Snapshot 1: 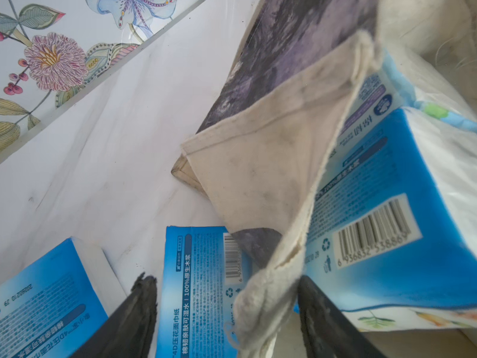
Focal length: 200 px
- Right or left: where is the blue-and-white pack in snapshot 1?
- Left
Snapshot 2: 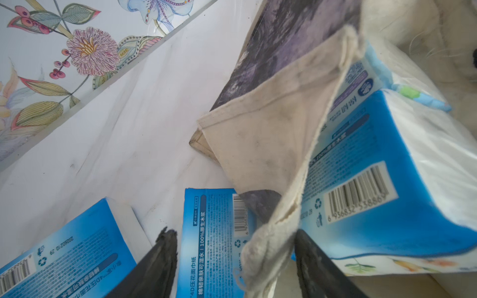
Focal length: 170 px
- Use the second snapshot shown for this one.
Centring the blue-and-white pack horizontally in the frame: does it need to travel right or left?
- Right
